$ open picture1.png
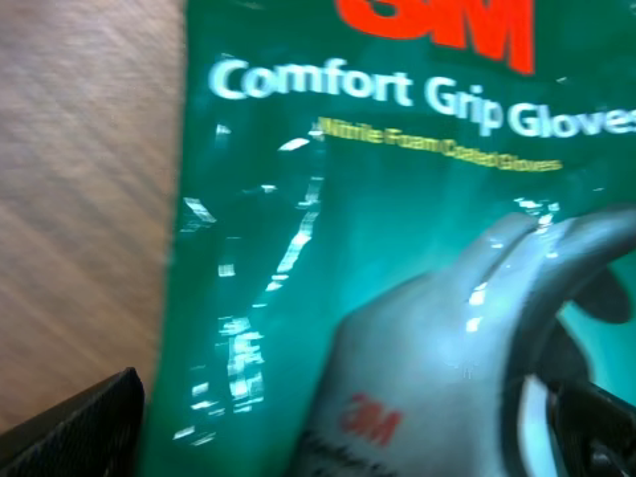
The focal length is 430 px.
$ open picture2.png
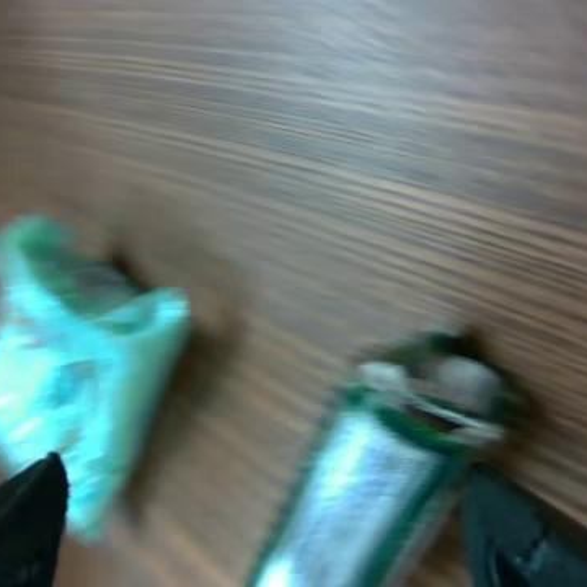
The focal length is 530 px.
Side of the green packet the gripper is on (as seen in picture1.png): left
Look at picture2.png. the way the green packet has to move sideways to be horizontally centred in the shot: right.
